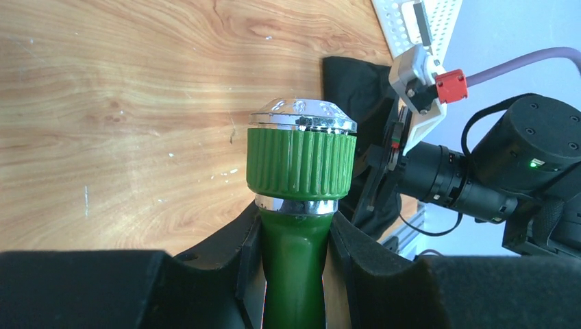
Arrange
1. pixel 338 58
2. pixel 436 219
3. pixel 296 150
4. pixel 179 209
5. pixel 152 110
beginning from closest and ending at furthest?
pixel 296 150 → pixel 152 110 → pixel 179 209 → pixel 338 58 → pixel 436 219

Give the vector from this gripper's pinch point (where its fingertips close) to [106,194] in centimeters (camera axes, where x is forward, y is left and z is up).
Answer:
(6.9, 14.1, -0.1)

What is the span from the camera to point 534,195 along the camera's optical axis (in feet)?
0.790

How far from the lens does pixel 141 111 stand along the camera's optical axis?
0.232 meters

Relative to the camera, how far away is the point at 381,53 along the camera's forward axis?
532 mm

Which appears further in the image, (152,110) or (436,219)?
(436,219)

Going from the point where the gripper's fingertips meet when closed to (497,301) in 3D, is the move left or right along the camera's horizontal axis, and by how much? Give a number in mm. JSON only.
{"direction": "right", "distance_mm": 22}

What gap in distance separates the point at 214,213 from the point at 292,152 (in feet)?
0.733

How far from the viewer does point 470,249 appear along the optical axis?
0.770 m

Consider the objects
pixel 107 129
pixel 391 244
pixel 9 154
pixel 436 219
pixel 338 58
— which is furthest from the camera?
pixel 436 219

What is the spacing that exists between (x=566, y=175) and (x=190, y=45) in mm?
312

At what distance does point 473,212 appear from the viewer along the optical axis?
27.2 cm

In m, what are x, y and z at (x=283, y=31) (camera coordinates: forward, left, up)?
(0.342, 0.015, 0.157)

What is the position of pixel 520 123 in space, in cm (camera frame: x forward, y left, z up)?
(20.6, -15.8, 3.1)

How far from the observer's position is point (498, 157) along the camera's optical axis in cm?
22.8

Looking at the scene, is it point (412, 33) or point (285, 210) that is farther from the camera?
point (412, 33)

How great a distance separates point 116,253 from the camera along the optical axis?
0.113 ft

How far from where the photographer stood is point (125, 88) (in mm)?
221

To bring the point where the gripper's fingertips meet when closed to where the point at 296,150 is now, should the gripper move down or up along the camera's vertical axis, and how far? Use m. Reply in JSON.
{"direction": "up", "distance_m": 0.024}

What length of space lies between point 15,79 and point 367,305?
23.2cm

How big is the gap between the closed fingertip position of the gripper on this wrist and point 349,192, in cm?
16.3

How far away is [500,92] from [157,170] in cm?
74.7

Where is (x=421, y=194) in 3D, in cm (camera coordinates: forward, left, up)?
(28.1, -12.0, -2.5)

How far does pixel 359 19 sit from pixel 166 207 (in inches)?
15.78

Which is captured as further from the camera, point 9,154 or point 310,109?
point 9,154

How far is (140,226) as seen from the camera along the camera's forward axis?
0.788ft

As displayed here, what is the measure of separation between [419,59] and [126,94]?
22.3 centimetres
